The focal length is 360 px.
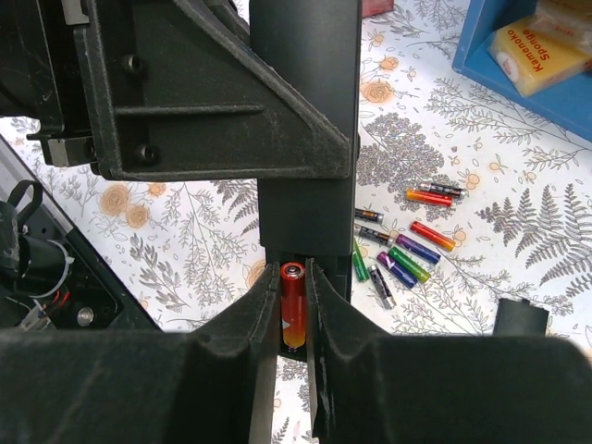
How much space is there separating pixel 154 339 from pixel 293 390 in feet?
1.090

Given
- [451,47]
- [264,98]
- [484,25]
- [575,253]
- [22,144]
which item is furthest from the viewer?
[22,144]

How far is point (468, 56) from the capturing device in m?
0.373

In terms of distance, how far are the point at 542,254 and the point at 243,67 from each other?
32.5cm

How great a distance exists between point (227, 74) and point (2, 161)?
52.9 cm

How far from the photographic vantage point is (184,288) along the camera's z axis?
0.384 meters

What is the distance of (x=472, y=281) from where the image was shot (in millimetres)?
330

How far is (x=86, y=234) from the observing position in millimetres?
428

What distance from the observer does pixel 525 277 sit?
12.67 inches

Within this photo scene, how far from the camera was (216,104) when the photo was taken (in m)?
0.125

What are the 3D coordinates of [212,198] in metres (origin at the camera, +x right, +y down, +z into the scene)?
(-0.094, -0.031, 0.407)

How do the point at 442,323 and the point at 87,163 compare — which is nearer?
the point at 87,163

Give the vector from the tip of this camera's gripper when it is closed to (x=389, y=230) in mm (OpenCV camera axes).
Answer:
(93, -14, 209)

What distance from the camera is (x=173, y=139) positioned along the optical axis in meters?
0.131

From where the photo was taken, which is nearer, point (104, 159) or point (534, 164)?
point (104, 159)

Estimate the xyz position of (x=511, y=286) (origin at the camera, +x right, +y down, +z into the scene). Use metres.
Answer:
(0.192, 0.054, 0.322)

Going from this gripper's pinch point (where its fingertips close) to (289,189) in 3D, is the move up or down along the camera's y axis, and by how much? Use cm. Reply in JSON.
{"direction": "up", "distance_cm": 3.3}

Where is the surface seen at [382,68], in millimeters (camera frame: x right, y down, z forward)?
(98, -179, 411)

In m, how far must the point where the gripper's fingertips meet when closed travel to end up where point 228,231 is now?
0.254

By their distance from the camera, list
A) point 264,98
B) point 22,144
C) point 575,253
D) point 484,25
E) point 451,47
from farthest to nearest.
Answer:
1. point 22,144
2. point 451,47
3. point 484,25
4. point 575,253
5. point 264,98

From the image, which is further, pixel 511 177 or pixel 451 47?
pixel 451 47

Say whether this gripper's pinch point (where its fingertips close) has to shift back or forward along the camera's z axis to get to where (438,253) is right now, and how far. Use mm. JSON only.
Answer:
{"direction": "forward", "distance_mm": 186}

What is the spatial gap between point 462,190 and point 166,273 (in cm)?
31.5

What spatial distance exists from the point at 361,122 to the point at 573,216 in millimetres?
221

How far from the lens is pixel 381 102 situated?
1.311 ft

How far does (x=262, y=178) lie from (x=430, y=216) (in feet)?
0.875

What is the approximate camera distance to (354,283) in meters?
0.350
